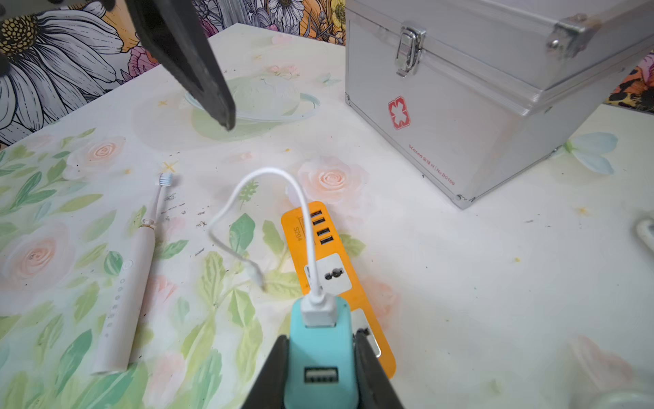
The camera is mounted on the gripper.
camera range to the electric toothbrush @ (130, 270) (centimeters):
23
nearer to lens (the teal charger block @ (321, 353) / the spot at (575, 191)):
teal charger block @ (321, 353)
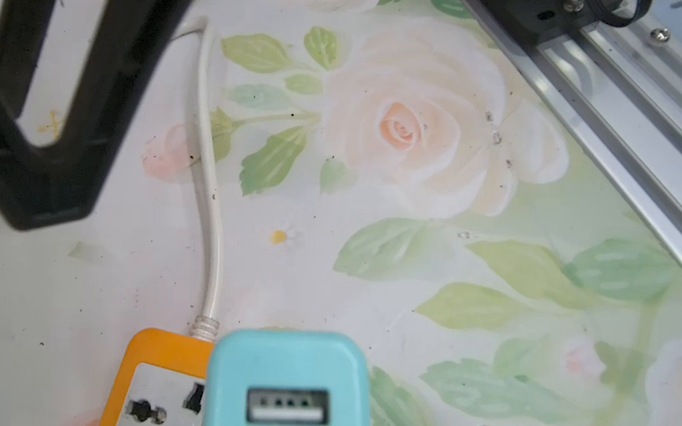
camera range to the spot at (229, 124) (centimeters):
27
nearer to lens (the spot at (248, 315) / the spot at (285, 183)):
spot at (248, 315)
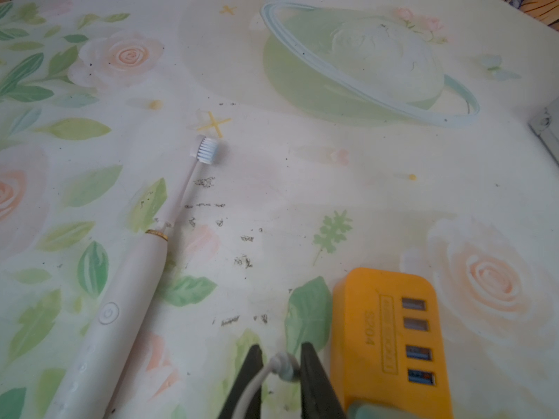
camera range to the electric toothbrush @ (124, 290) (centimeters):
13
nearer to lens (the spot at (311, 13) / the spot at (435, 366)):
spot at (435, 366)
